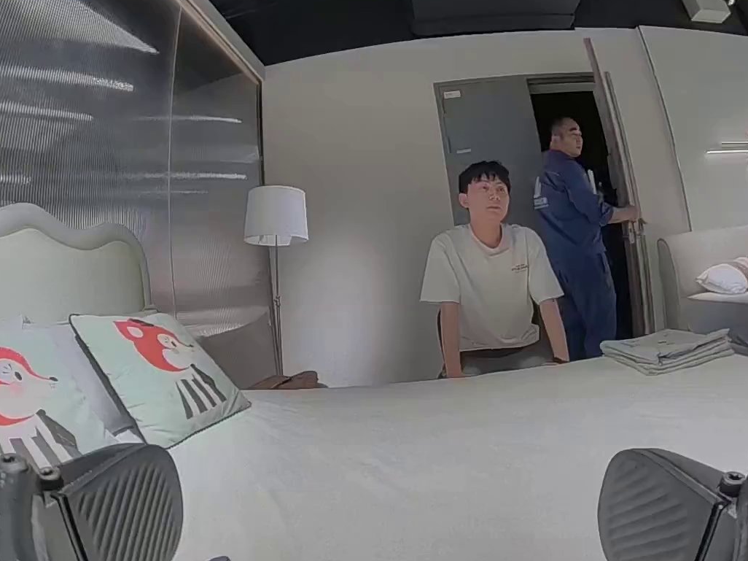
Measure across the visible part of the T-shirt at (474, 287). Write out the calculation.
Physical size ≈ 50.8 cm
Endpoints: (423, 287), (561, 287)
Size in the image = 561 - 423 = 138 px
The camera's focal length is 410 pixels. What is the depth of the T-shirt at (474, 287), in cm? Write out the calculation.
Distance from the camera = focal length × physical size / size in the image = 410 × 50.8 / 138 = 150.9 cm
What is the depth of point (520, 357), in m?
1.471
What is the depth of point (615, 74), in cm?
285.0
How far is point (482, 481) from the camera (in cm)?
55.2
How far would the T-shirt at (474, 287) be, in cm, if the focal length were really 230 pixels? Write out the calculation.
Distance from the camera = focal length × physical size / size in the image = 230 × 50.8 / 138 = 84.7 cm
